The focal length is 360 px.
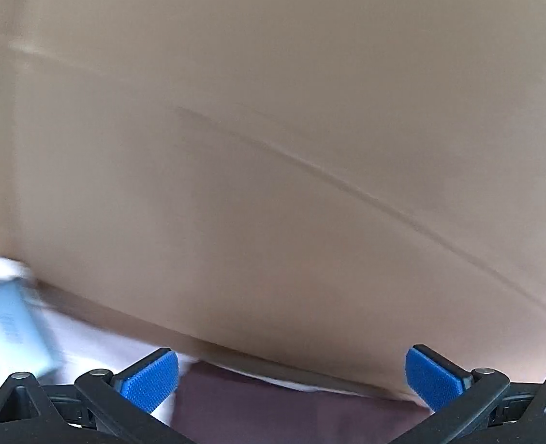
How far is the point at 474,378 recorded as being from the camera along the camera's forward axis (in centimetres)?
8.7

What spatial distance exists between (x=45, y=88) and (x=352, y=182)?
0.185 meters

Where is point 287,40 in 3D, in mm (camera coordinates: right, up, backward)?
(6, 86, -156)

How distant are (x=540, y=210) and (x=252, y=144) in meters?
0.172

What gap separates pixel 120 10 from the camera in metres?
0.149

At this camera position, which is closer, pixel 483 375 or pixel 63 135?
pixel 483 375

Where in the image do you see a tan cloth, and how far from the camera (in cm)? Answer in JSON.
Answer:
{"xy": [302, 152], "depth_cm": 18.6}

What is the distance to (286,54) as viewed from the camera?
0.160 m

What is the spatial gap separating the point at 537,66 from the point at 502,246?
112 mm

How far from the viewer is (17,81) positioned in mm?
165

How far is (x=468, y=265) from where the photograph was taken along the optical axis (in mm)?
207

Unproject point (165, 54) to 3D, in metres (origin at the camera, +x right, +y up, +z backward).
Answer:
(-0.054, 0.085, -0.163)

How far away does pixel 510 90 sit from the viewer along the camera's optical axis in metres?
0.148

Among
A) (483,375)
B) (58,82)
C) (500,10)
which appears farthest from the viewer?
(58,82)

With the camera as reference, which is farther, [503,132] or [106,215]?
[106,215]

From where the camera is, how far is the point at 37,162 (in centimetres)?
19.4

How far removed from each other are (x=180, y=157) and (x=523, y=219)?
202 millimetres

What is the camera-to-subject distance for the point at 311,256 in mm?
219
